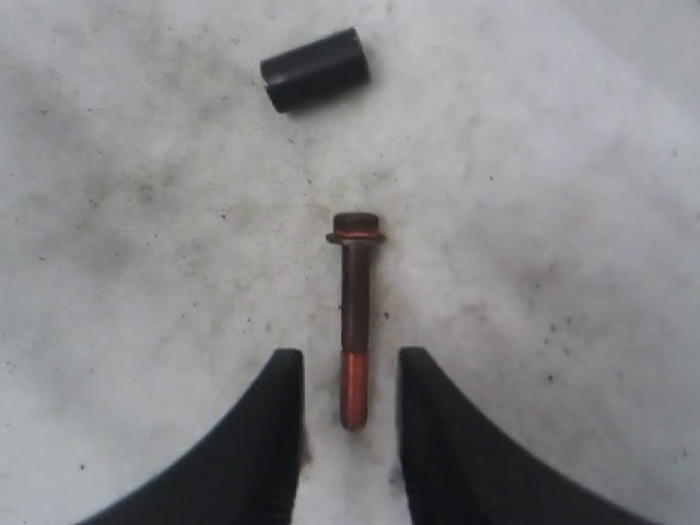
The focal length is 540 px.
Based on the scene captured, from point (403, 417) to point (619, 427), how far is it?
0.363 ft

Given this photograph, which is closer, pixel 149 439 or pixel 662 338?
pixel 662 338

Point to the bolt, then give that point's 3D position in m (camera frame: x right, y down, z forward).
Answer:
[352, 296], at (0.001, 0.020, 0.179)

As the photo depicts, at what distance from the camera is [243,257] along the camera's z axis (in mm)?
193

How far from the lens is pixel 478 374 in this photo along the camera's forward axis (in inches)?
7.33

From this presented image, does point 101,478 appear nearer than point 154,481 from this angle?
No

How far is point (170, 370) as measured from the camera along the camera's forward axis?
198 millimetres

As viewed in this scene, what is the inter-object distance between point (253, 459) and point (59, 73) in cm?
17.9

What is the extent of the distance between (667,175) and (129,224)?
0.186m

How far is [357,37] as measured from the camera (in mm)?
172

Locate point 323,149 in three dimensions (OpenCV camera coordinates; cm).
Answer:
(-1.0, -3.1, 18.8)

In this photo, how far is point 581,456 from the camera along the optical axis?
0.601ft

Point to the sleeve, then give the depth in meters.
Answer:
(315, 69), 0.172 meters

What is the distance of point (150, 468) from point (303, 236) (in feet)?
0.341

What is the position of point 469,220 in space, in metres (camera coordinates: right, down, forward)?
(0.041, -0.006, 0.184)

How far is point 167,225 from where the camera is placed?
0.196 metres

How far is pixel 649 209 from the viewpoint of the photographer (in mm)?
177

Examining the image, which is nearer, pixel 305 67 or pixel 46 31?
pixel 305 67

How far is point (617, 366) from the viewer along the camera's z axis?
0.181 m
